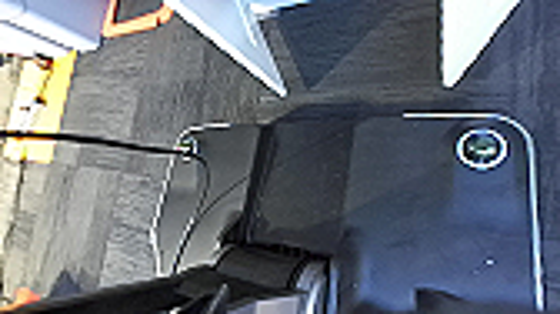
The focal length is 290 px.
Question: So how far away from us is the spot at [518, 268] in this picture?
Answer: 348 mm.

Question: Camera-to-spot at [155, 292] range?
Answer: 323 mm.

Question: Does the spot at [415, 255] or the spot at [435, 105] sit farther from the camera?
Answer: The spot at [435, 105].

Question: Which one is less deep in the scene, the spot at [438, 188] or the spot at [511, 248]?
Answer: The spot at [511, 248].

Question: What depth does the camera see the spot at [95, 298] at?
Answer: 275 mm.

